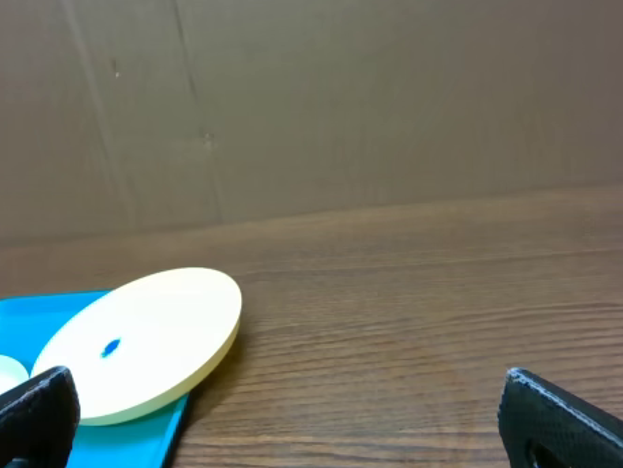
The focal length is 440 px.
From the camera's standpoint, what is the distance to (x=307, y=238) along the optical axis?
1.886 ft

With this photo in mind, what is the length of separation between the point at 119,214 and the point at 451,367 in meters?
0.526

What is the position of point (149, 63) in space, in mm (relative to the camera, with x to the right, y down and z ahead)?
(-212, -223, 563)

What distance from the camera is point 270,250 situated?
0.555 m

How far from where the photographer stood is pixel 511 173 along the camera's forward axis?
2.004ft

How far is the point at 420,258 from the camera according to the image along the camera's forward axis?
19.51 inches

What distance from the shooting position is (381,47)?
1.791 feet

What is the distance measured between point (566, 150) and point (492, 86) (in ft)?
0.443

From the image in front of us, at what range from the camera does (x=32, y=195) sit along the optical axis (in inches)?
25.60

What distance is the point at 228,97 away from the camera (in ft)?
1.899

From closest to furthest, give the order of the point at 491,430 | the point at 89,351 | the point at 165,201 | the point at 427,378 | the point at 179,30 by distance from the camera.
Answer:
the point at 491,430 → the point at 427,378 → the point at 89,351 → the point at 179,30 → the point at 165,201

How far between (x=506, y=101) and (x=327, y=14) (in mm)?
250

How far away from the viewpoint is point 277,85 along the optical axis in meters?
0.570

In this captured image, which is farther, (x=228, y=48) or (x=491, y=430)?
(x=228, y=48)

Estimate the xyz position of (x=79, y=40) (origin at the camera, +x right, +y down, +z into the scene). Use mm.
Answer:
(-301, -252, 552)

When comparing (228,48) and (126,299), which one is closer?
(126,299)

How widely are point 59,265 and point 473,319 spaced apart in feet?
1.729

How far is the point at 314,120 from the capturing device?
58.8 centimetres

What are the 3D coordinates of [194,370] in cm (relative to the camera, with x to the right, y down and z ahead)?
(-8.5, 9.9, 31.7)

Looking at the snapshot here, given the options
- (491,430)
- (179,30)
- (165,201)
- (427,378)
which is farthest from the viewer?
(165,201)

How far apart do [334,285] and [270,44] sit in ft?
1.025

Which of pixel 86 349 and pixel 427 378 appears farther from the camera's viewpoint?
pixel 86 349

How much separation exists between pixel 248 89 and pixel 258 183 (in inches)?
5.12
